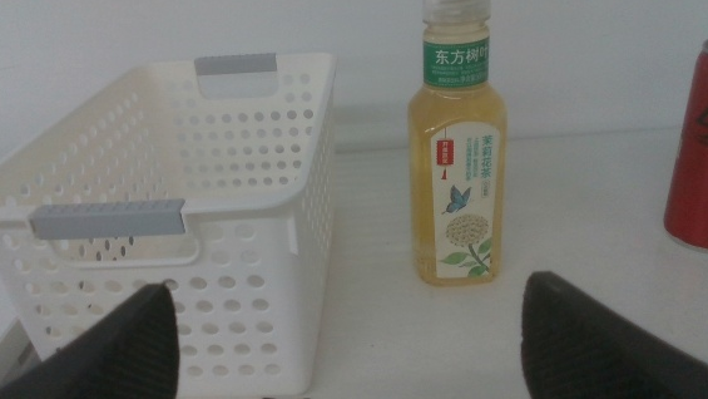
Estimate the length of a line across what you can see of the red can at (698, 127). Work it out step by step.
Actual size ≈ 13.9 cm
Endpoints: (698, 57), (698, 247)
Apparent size = 247 - 57 = 190 px
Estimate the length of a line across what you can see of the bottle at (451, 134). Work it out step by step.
Actual size ≈ 6.1 cm
Endpoints: (408, 136), (505, 132)
Apparent size = sqrt((505 - 408)^2 + (136 - 132)^2) = 97 px
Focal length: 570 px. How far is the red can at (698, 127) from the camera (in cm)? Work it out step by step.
Distance from the camera = focal length * actual size / apparent size = 570 * 13.9 / 190 = 41.7 cm
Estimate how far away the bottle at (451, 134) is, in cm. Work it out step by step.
Distance from the camera = focal length * actual size / apparent size = 570 * 6.1 / 97 = 35.8 cm
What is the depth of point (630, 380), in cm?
8.0
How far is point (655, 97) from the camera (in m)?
0.61
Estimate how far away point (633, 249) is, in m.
0.43
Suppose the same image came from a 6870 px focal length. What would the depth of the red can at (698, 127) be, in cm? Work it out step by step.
Distance from the camera = focal length * actual size / apparent size = 6870 * 13.9 / 190 = 502.6 cm
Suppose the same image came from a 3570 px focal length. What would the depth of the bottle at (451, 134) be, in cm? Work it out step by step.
Distance from the camera = focal length * actual size / apparent size = 3570 * 6.1 / 97 = 224.5 cm
